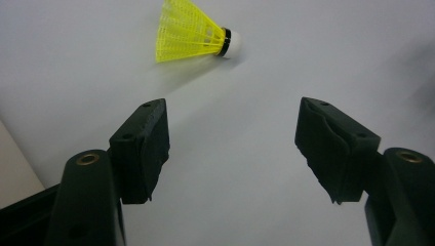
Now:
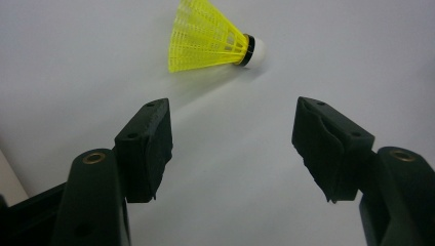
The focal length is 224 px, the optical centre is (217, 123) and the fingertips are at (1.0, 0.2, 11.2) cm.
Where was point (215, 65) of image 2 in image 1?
[197, 55]
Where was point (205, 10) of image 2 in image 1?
[184, 6]
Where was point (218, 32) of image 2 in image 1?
[197, 25]
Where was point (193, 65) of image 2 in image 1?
[177, 55]
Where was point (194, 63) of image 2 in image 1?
[178, 53]
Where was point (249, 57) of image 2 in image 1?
[227, 48]
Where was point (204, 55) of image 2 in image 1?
[187, 47]
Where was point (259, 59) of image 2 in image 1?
[235, 50]
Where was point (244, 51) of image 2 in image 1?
[222, 42]
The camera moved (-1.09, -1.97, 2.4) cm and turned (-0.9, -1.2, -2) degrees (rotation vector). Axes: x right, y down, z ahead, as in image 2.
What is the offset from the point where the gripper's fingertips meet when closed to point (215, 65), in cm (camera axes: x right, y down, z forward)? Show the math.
Same point in image 1: (197, 55)
Lens distortion: small
Corrected for the turn = (197, 55) rotated by (0.9, 1.2, 2) degrees = (204, 51)
Shift in y = 51 − 65 = -14 px
Pixels from centre = 51 − 123 = -72 px
Depth = (focal length × move down − pixels from centre × move ahead) / shift = (224 × (-1.97) − (-72) × 2.4) / (-14) = (-441.28 − (-172.8)) / (-14) = -268.48 / (-14) = 19.2 cm
Right of the camera = (x − centre x) × depth / focal length = (215 − 217) × 19.2 / 224 = -0.2 cm
Down from the camera = (y − centre y) × depth / focal length = (65 − 123) × 19.2 / 224 = -5.0 cm
From the fingertips = (right, down, depth) − fingertips = (-0.2, -5.0, 19.2) − (1.0, 0.2, 11.2) = (-1.2, -5.2, 8.0) cm
Between the fingers? no
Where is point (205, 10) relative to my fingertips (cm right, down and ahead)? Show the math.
Same point in image 1: (184, 6)
Lens distortion: small, but there's too little parallax to triangulate reliably
Depth ≈ 15.6 cm
Right of the camera = (x − centre x) × depth / focal length = (205 − 217) × 15.6 / 224 = -0.8 cm
Down from the camera = (y − centre y) × depth / focal length = (10 − 123) × 15.6 / 224 = -7.9 cm
From the fingertips = (right, down, depth) − fingertips = (-0.8, -7.9, 15.6) − (1.0, 0.2, 11.2) = (-1.8, -8.1, 4.4) cm
Between the fingers? no
